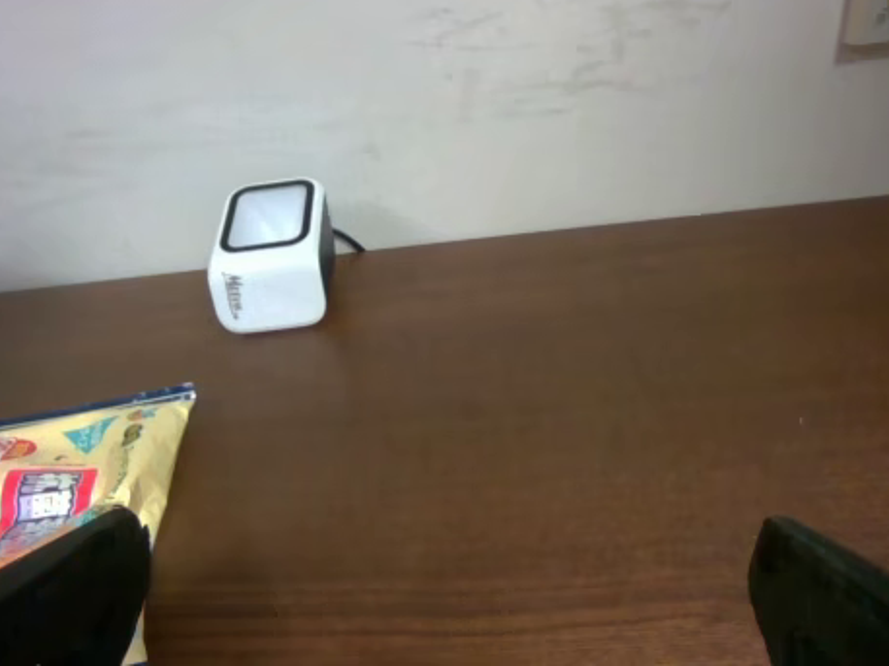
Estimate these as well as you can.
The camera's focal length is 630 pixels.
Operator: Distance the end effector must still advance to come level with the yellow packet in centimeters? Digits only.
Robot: 20.8
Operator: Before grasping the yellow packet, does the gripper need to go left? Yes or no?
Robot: Yes.
